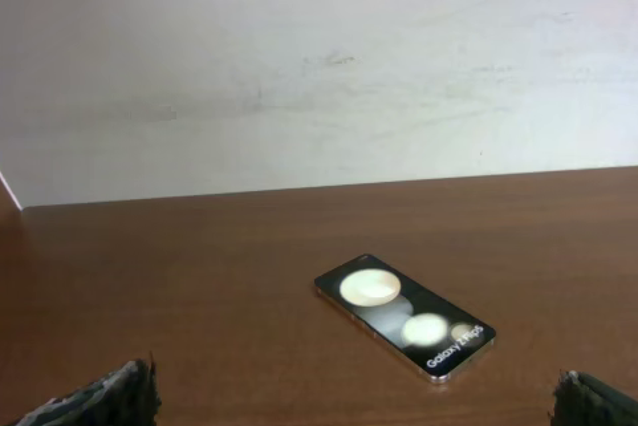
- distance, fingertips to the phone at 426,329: 260 mm
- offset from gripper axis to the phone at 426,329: right by 50 mm, then down by 146 mm
